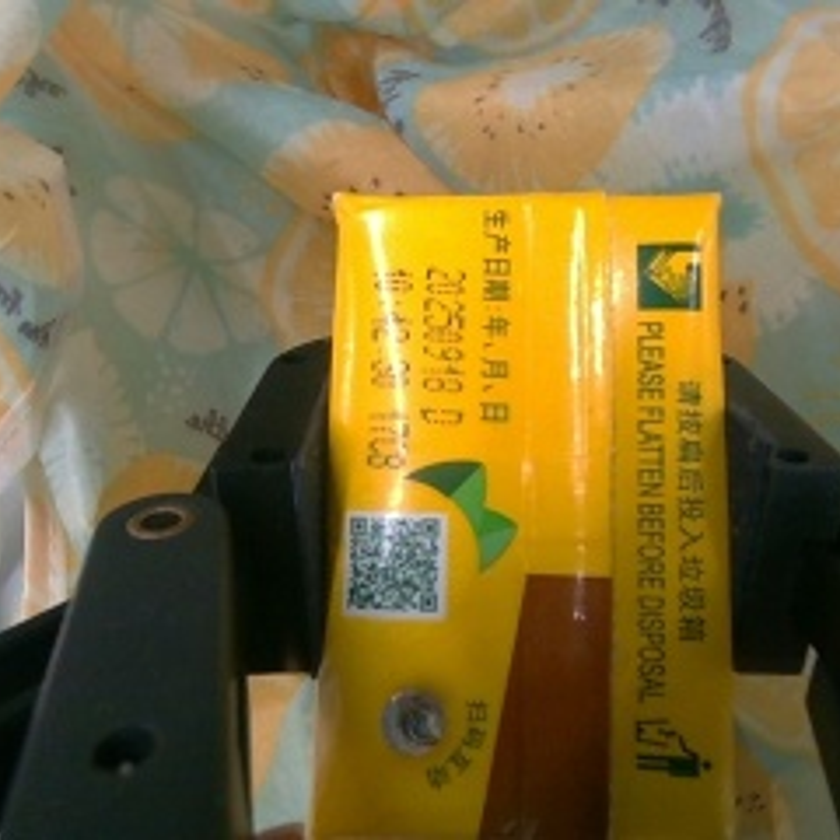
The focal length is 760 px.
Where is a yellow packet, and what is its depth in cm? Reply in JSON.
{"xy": [526, 673], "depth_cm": 8.0}
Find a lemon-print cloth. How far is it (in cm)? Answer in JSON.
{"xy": [131, 138], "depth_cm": 13.1}
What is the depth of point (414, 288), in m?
0.086
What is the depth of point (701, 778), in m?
0.078
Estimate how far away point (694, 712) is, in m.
0.079
